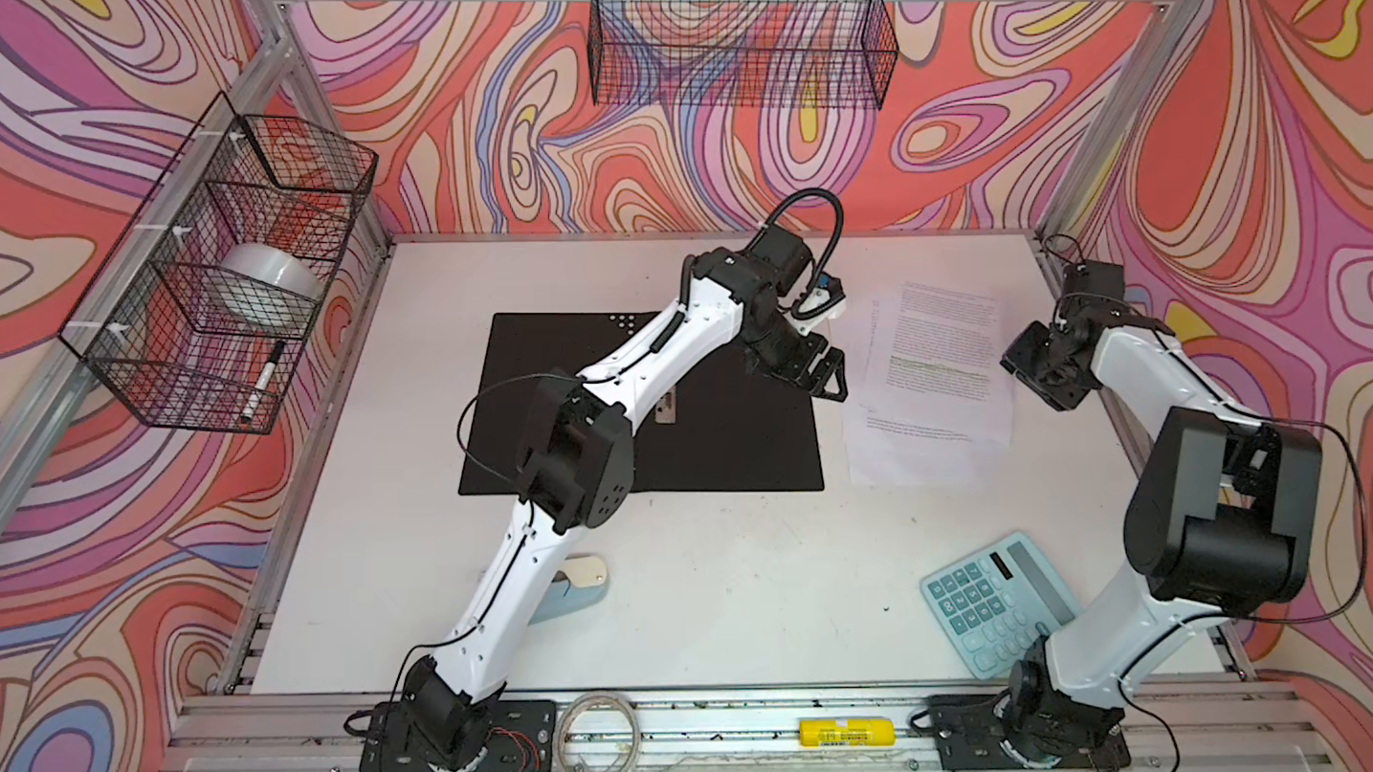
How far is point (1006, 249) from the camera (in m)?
1.251
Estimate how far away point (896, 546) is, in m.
0.882
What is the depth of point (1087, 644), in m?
0.612
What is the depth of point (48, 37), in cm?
62.8
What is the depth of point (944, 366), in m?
1.064
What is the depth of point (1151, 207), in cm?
103.8
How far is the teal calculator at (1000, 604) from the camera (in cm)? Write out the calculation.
Endpoints: (949, 634), (1050, 574)
Real size ≈ 13.9 cm
Apparent size = sqrt((1050 - 949)^2 + (634 - 574)^2) = 117 px
Focal length ≈ 700 px
Depth = focal length * real size / apparent size = 700 * 13.9 / 117 = 83.2 cm
